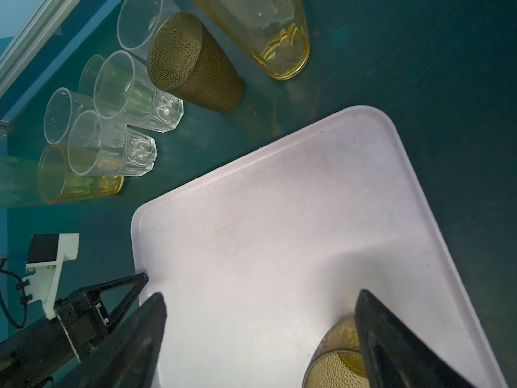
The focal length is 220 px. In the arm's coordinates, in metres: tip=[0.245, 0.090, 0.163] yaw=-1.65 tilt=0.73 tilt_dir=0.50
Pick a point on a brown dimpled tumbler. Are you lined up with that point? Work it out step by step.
Brown dimpled tumbler: at (191, 70)
Where the gripper would land if it went straight down: (318, 254)
Offset right in the picture ≈ -0.099 m
Offset up in the picture ≈ 0.167 m
Picture right, in the arm's axes = (cos(yaw), sin(yaw)) = (cos(-1.65), sin(-1.65)) = (-0.079, -0.997)
Picture up, in the arm's axes = (-sin(yaw), cos(yaw)) = (0.997, -0.079)
Move = offset right × picture right + offset up × picture up = -0.099 × (-0.079, -0.997) + 0.167 × (0.997, -0.079) = (0.174, 0.086) m
Target = tip + move = (0.245, 0.090) + (0.174, 0.086) = (0.419, 0.176) m
Distance to move = √(0.174² + 0.086²) = 0.194 m
Lined up (within 0.02 m)? 0.194 ≥ 0.02, so no
